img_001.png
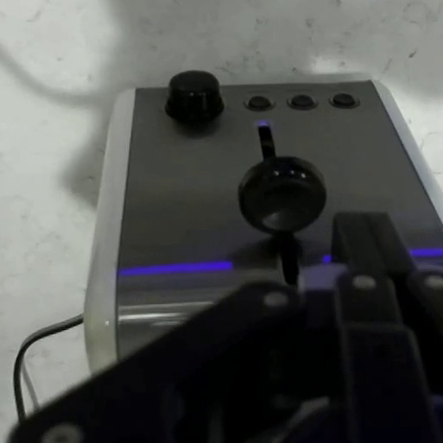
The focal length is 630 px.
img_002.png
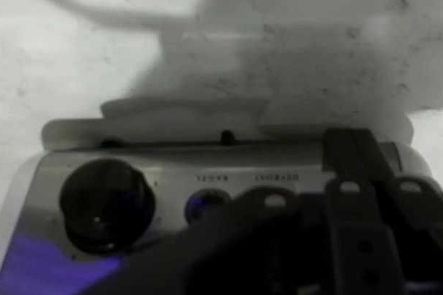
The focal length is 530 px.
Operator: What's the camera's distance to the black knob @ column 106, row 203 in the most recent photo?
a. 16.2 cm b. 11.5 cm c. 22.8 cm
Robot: a
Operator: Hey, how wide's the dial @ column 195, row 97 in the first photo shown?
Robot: 2.7 cm
